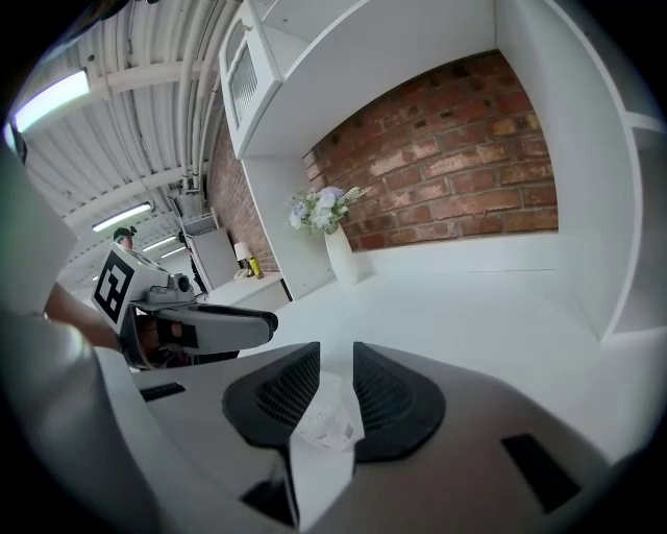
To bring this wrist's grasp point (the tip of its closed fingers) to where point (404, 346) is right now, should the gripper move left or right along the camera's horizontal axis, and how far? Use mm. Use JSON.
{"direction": "right", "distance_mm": 116}

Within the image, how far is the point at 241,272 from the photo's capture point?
6.096ft

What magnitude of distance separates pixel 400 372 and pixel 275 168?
2.045ft

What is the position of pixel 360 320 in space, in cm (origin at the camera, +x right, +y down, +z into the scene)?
(5.4, 11.6, 32.0)

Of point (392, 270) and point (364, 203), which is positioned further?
point (364, 203)

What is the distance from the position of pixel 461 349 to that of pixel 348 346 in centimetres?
17.8

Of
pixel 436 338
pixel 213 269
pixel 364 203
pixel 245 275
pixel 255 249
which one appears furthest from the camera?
pixel 213 269

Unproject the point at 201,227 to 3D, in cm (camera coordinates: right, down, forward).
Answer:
(-251.8, -72.2, 242.8)

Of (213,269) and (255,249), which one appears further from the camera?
(213,269)

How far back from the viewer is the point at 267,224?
0.471 metres

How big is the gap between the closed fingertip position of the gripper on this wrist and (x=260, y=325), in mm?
63

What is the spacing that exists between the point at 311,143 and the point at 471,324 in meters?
0.681

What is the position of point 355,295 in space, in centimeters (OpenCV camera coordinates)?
(6.0, 8.3, 43.2)

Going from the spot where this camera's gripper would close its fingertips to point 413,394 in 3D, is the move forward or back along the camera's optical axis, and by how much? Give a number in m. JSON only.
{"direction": "back", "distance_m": 0.056}

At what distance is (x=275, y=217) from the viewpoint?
49.0cm

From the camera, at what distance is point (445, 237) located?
40.6cm

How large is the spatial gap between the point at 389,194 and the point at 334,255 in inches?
10.62

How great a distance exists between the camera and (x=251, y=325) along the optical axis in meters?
0.124

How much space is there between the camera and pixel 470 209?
13.01 inches

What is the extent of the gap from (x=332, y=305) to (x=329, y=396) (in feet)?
0.848

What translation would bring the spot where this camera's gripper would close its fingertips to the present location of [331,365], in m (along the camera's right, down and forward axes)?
(0.003, 0.109, 0.124)

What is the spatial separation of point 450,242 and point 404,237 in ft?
0.553

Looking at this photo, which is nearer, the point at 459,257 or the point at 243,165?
the point at 459,257

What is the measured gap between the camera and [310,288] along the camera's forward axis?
577mm

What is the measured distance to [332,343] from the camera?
28.1 cm

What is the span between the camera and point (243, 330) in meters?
0.119

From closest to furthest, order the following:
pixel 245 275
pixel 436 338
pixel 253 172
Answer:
pixel 436 338, pixel 253 172, pixel 245 275
